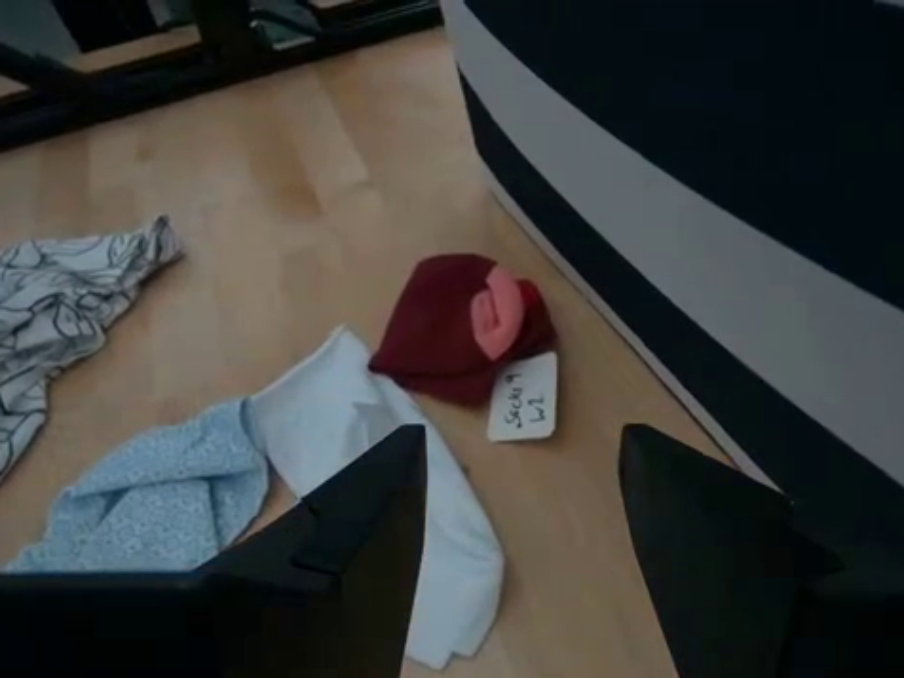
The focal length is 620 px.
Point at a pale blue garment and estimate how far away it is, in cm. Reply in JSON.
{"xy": [166, 502], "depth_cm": 29.4}
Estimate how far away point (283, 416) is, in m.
0.335
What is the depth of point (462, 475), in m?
0.291
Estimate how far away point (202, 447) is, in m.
0.314
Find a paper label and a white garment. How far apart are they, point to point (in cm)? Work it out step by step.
Paper label: at (525, 390), depth ≈ 32.7 cm
White garment: at (331, 409), depth ≈ 33.4 cm
Offset across the image ≈ 10.5 cm
Depth offset = 33.4 - 32.7 = 0.7 cm
Distance = √(offset across the image² + depth offset²) = √(10.5² + 0.7²) = 10.5 cm
